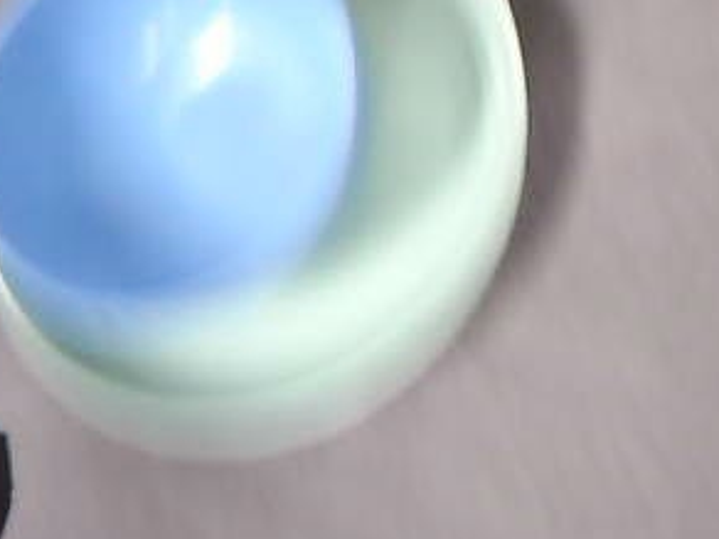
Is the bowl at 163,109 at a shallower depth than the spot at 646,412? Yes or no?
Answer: no
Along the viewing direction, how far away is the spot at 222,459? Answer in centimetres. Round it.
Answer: Roughly 37 centimetres.
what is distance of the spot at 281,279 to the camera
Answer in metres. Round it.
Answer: Roughly 0.36 metres.
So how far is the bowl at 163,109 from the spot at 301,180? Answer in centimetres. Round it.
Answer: About 6 centimetres, straight-line.
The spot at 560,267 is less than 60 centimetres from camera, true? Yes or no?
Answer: yes
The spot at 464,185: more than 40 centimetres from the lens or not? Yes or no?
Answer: no
